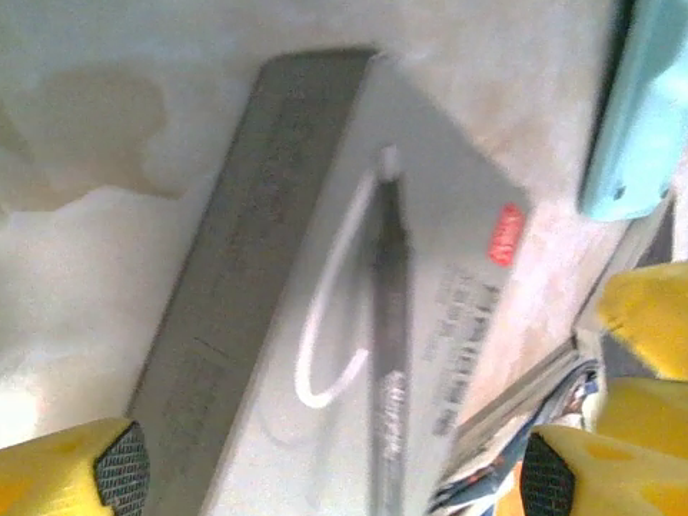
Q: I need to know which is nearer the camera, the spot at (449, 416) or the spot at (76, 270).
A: The spot at (76, 270).
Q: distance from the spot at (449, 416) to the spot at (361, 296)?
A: 0.061 m.
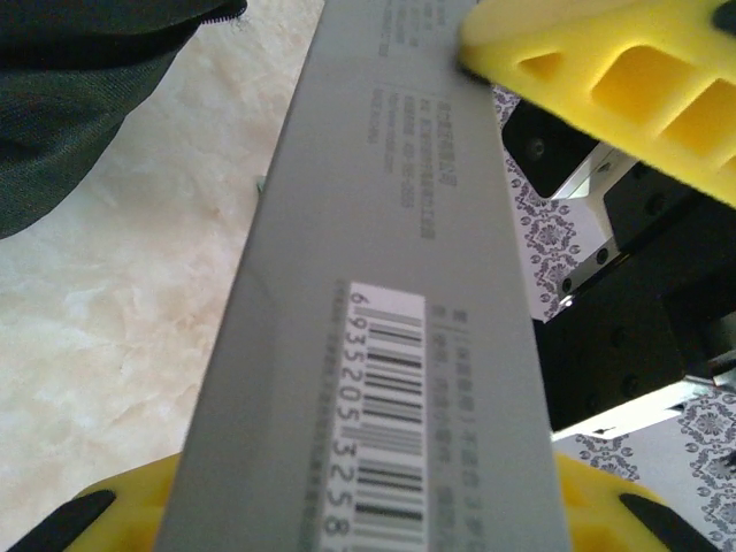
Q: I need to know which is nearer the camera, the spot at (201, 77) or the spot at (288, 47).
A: The spot at (201, 77).
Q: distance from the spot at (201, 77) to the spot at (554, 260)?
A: 0.534 m.
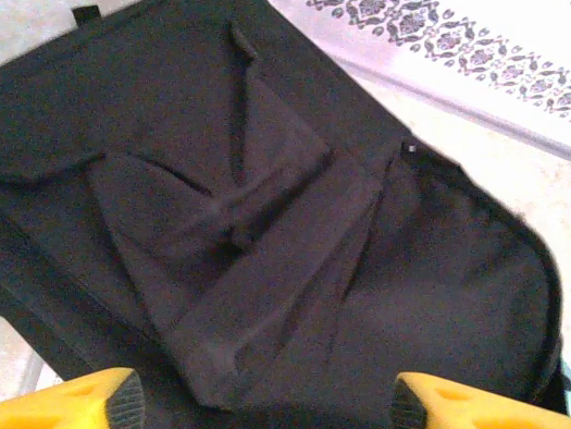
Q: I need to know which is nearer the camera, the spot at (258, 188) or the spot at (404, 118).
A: The spot at (258, 188).
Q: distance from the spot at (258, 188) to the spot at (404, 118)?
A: 0.364 m.
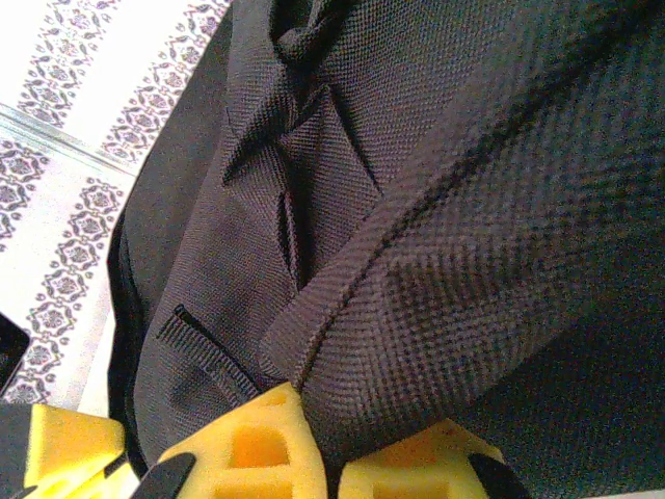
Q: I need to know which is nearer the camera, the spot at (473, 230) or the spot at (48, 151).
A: The spot at (473, 230).
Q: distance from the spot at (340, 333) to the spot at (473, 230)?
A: 0.025 m.
